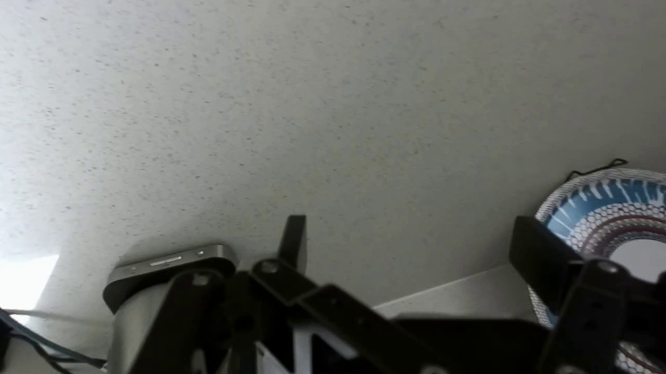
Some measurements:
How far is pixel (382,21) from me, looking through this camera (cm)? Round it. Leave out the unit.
44
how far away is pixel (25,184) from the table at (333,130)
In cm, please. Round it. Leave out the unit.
36
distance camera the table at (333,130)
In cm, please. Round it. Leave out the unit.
50
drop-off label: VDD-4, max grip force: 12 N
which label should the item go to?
VDD-4
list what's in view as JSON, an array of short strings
["black gripper", "silver and black appliance", "round patterned item with a blue band", "dark cables", "speckled light surface"]
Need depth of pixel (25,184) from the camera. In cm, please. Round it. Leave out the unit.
43
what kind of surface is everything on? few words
a light grey speckled surface
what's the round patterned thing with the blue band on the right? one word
plate
